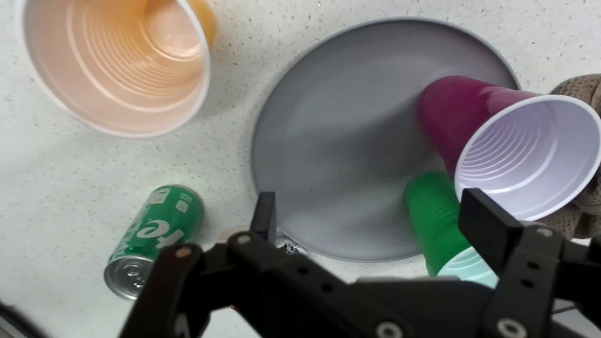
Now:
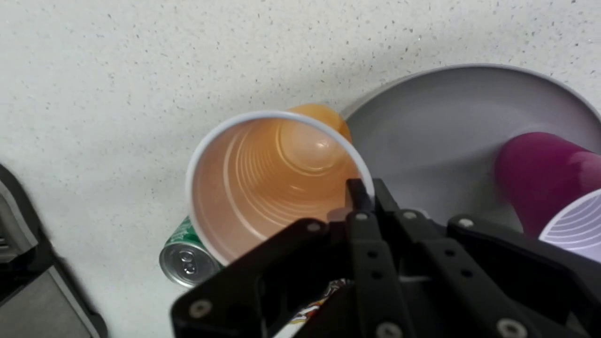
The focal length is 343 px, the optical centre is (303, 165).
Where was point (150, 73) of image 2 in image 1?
hidden
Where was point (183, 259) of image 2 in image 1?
[129, 274]
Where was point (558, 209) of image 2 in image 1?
[467, 140]
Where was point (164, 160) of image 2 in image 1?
[93, 179]
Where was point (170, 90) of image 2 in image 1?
hidden
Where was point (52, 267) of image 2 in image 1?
[1, 319]
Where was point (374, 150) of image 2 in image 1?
[304, 124]
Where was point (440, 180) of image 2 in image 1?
[372, 140]
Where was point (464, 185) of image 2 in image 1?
[395, 139]
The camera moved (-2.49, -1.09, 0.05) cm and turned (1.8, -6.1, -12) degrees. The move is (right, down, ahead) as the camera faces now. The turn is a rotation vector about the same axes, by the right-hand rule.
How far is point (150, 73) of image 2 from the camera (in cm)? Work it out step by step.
In image 1: hidden, so can't triangulate
Depth ≈ 32.2 cm
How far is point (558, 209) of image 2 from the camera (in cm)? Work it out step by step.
In image 1: (467, 140)
Lens distortion: small
Corrected for the turn = (467, 140) rotated by (-1.8, 6.1, 12) degrees = (515, 190)
Shift in x = 515 - 558 = -43 px
Pixels from centre = 515 - 303 = 212 px
Depth = (focal length · move right - pixels from centre · move ahead) / shift = (343 · (-2.49) - 212 · 0.05) / (-43) = (-854.07 - 10.6) / (-43) = -864.67 / (-43) = 20.1 cm
